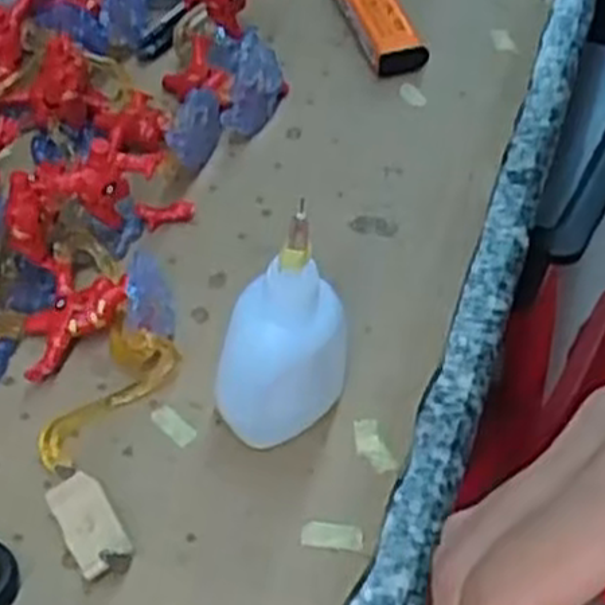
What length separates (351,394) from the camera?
0.354 metres

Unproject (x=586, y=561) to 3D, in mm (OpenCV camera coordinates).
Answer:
(55, 50, 209)

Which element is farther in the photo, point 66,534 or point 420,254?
point 420,254

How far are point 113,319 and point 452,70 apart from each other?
0.625 feet

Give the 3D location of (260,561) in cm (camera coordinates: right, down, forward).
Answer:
(-1.3, 7.9, 32.2)

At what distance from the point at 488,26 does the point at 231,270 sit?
17.6cm

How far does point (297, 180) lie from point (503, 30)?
5.05 inches

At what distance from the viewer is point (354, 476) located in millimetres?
341

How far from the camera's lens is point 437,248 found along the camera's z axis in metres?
0.400

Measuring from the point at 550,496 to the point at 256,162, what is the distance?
9.23 inches

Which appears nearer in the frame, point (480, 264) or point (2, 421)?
point (2, 421)

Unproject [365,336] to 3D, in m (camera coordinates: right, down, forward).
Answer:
(0.022, 0.012, 0.372)

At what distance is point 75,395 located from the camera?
356mm

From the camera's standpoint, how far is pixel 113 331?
1.198 ft

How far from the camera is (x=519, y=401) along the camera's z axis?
45.54 inches

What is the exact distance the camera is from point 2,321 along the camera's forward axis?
0.360 meters

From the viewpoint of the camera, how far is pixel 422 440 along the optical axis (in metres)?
0.357

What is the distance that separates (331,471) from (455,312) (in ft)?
0.257

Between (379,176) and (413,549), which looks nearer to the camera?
(413,549)

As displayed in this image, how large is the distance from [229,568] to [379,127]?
0.659 ft

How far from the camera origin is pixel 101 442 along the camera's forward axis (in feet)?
1.127
